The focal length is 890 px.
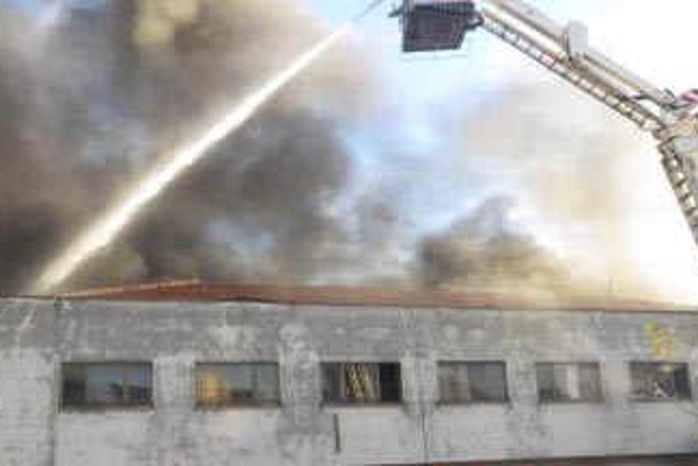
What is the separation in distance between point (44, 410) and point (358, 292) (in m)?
12.4

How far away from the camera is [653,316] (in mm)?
24784

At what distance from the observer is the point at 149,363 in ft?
65.4

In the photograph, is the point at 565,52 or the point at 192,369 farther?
the point at 192,369

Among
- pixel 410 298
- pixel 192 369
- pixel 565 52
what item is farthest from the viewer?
pixel 410 298

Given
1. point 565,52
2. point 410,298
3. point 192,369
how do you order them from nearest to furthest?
point 565,52 < point 192,369 < point 410,298

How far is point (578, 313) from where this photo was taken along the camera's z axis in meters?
24.1

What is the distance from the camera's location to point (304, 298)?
2517 centimetres

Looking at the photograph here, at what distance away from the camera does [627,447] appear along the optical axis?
2356 cm

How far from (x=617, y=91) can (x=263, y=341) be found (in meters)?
9.55

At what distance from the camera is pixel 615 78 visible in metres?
17.1

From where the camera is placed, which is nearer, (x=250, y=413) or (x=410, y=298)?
(x=250, y=413)

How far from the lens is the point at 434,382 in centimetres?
2219

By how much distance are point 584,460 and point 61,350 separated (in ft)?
45.5

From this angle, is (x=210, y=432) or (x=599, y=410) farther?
(x=599, y=410)

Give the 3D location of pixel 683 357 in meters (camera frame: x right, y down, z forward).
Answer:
(9.12, 3.42, 24.83)

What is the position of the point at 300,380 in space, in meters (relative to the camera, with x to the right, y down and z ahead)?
(-1.17, 3.53, 21.01)

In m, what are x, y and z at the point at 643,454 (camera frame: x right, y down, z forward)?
(7.77, 5.88, 23.84)

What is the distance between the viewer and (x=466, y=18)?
55.1ft

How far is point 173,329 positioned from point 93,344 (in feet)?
6.07

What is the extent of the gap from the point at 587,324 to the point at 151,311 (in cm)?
1159

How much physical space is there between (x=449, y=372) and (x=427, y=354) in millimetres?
740

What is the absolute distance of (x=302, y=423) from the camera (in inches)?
814
